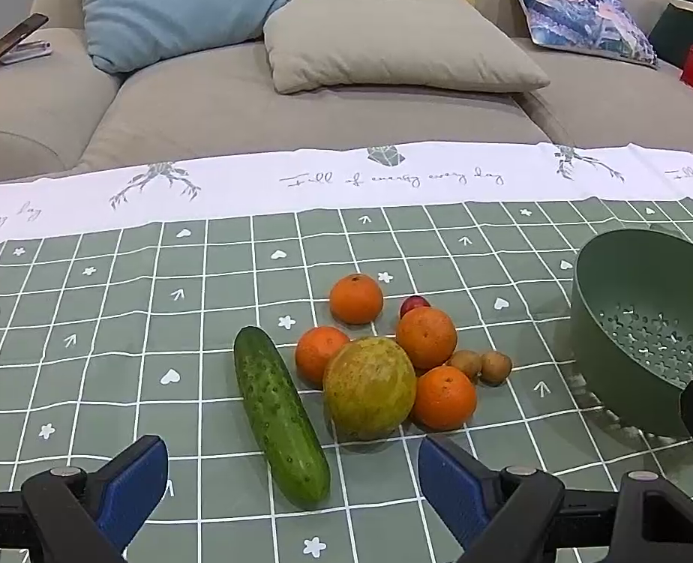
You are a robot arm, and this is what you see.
**How far away does the surface at (74, 237) sit from the point where this was shot (metres)? Round it.**
about 0.56 m

**Give me the depth of the surface at (394, 520). Use metres. Round it.**
about 0.33 m

**Quick check: how far is the surface at (128, 516) from the surface at (643, 447) (metres)? Round it.**
about 0.39 m

